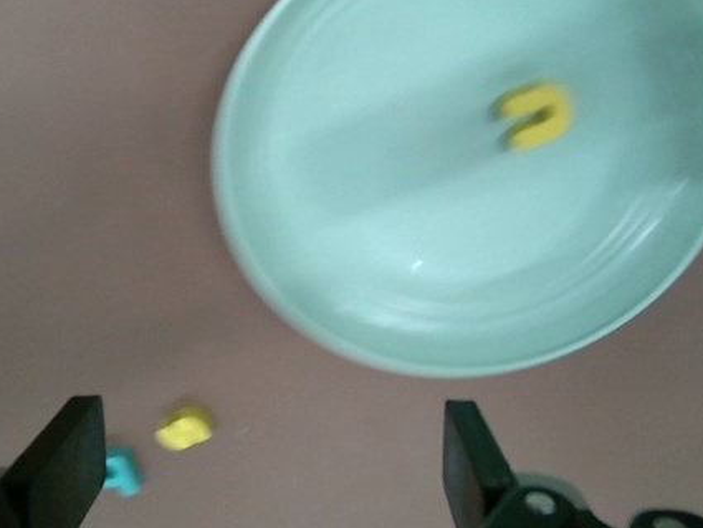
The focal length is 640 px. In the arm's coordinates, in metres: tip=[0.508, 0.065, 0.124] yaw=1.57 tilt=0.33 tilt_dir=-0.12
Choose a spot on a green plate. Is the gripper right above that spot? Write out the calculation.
Green plate: pixel (429, 249)
Going straight down, the gripper lands at: (304, 205)
Gap right in the picture: about 0.055 m
Gap up in the picture: about -0.023 m
Picture right, in the arm's axes = (cos(yaw), sin(yaw)) = (cos(1.57), sin(1.57)) = (0.001, 1.000)
Picture up, in the arm's axes = (-sin(yaw), cos(yaw)) = (-1.000, 0.001)
Move = gap right * picture right + gap up * picture up = 0.055 * (0.001, 1.000) + (-0.023) * (-1.000, 0.001) = (0.023, 0.055) m
Target = tip + move = (0.508, 0.065) + (0.023, 0.055) = (0.531, 0.120) m
Distance to move = sqrt(0.023^2 + 0.055^2) = 0.060 m
Lined up (within 0.02 m)? 0.060 >= 0.02, so no
